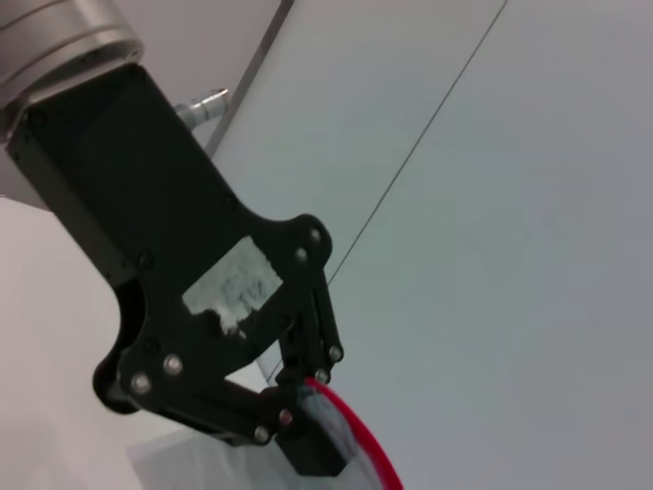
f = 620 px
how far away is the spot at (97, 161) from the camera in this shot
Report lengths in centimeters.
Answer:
15.7 cm.
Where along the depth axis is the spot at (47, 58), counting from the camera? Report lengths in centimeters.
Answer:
14.7 cm.
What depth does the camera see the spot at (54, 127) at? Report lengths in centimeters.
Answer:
15.3 cm.
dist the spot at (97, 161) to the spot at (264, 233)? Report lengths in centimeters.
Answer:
4.8 cm.
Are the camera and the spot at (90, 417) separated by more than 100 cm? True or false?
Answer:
False.
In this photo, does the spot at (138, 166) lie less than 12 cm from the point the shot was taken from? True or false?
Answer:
False.
